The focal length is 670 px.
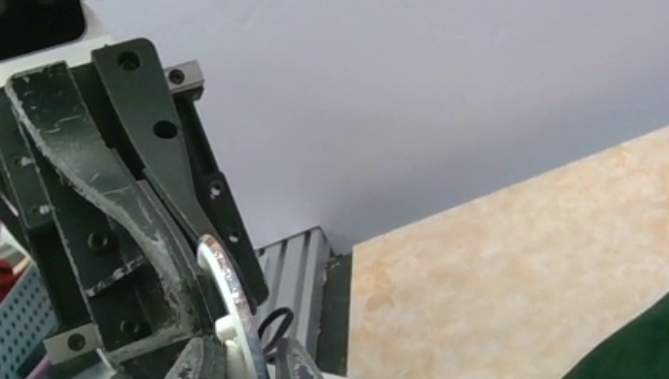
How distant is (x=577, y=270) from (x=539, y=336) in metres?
0.07

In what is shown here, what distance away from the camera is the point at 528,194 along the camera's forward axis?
629 mm

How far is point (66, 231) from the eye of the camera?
8.28 inches

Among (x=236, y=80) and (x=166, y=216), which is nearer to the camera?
(x=166, y=216)

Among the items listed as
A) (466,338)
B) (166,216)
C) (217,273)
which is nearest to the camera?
(217,273)

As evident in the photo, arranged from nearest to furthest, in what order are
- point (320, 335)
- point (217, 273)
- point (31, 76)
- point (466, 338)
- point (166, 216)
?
point (217, 273)
point (166, 216)
point (31, 76)
point (466, 338)
point (320, 335)

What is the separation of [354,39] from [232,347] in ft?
1.84

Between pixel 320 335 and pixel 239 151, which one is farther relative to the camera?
pixel 239 151

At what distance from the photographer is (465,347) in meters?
0.49

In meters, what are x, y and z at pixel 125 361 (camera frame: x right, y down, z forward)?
(-0.065, 0.053, 0.196)

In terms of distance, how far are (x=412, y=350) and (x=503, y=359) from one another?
0.07 meters

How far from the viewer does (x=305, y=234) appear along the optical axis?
754 millimetres

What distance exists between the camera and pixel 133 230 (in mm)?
169

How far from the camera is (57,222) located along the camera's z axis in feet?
0.69

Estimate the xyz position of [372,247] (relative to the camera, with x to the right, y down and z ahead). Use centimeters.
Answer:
(3.7, 5.9, 67.3)

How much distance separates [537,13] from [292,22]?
22.5 cm

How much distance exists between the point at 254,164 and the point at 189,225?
562mm

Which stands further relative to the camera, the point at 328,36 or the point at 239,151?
the point at 239,151

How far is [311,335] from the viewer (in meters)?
0.59

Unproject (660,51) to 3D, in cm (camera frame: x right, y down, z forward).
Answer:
(29.7, -12.4, 65.6)

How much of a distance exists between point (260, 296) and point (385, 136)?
0.49 metres

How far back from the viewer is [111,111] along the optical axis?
22.0 centimetres

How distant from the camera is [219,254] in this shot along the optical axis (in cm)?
14.9
